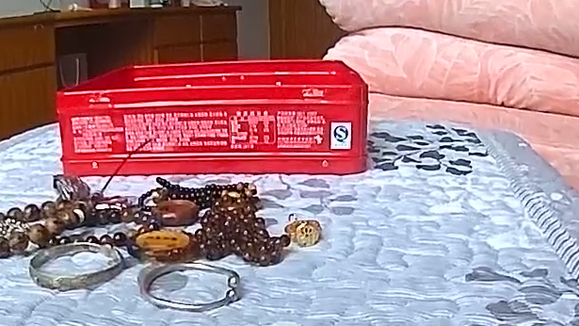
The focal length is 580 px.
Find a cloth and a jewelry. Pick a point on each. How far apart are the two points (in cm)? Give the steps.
Cloth: at (396, 59), depth ≈ 110.2 cm
Jewelry: at (151, 276), depth ≈ 27.8 cm
Offset in the image plane ≈ 52.7 cm
Depth offset = 110.2 - 27.8 = 82.4 cm
Total distance = sqrt(offset in the image plane^2 + depth offset^2) = sqrt(52.7^2 + 82.4^2) = 97.8 cm
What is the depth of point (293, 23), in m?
4.250
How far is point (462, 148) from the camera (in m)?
0.511
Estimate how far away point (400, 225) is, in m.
0.333
